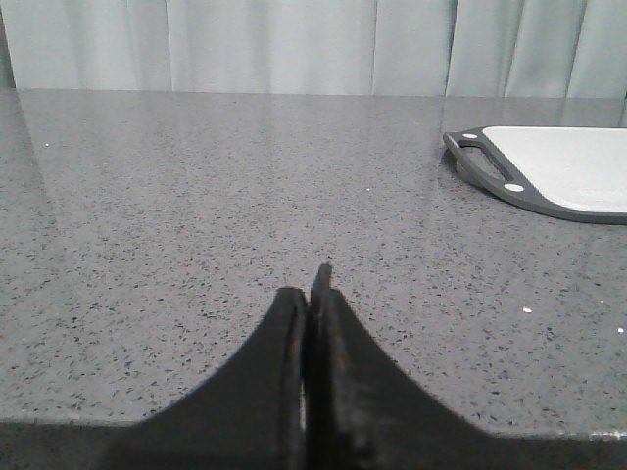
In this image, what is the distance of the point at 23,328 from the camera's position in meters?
0.238

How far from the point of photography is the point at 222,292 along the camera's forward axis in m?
0.266

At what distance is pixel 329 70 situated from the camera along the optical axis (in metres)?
0.745

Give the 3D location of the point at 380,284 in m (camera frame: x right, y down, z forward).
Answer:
(0.038, 0.041, 0.275)

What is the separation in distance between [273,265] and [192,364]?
8.9cm

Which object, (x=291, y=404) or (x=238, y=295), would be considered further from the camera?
(x=238, y=295)

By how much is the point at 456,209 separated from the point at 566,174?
0.423 ft

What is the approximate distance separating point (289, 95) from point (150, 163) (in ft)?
1.140

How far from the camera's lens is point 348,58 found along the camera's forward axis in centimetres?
73.4

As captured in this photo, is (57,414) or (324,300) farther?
(57,414)

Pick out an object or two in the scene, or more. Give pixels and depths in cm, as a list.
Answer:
- cutting board (563, 171): 43.2 cm

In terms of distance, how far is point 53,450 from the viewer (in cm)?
19.0

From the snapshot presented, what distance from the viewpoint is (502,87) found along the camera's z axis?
74.9 cm

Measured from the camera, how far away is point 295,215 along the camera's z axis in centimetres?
35.6

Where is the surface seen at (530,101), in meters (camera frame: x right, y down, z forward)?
(0.325, -0.169, 0.728)

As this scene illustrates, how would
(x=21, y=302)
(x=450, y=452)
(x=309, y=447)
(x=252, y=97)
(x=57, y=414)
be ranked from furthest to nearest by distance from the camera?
(x=252, y=97)
(x=21, y=302)
(x=57, y=414)
(x=309, y=447)
(x=450, y=452)

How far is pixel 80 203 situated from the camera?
1.222 feet

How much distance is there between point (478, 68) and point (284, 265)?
1.887 feet
